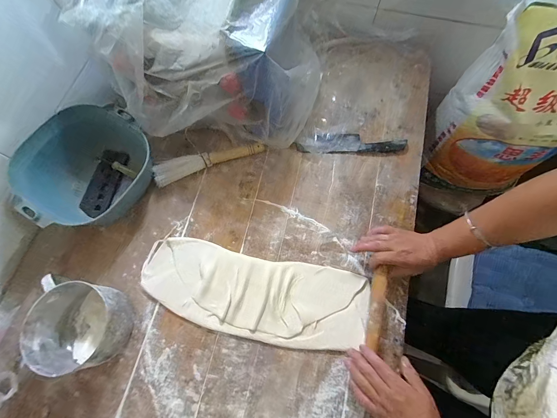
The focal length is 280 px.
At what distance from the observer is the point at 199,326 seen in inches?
20.88

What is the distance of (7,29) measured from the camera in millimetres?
522

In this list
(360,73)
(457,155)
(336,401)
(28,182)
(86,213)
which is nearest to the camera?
(336,401)

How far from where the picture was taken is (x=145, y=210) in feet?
2.013

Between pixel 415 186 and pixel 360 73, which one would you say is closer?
pixel 415 186

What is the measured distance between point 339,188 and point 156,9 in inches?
18.97

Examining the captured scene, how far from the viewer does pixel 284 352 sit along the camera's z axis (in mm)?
516

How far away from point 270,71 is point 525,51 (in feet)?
1.775

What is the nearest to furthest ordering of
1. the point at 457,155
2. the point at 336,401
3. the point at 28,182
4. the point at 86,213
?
the point at 336,401 < the point at 28,182 < the point at 86,213 < the point at 457,155

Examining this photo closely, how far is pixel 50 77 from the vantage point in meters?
0.603

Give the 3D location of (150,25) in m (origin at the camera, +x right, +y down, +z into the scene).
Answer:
(-0.222, -0.318, 0.477)

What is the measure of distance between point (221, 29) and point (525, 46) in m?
0.613

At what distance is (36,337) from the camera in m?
0.476

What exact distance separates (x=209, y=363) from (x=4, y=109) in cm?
64.0

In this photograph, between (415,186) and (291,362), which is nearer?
(291,362)

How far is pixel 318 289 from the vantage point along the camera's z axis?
543 millimetres

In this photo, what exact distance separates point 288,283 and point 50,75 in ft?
2.232

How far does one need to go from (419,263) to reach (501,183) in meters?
0.615

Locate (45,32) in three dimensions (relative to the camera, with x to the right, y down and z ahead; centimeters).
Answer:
(-48.2, -36.5, 57.1)

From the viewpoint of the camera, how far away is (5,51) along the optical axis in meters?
0.531

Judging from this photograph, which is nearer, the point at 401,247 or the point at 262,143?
the point at 401,247

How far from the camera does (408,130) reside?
2.159 feet

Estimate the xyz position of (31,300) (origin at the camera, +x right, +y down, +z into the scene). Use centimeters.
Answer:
(-50.5, 18.7, 56.5)
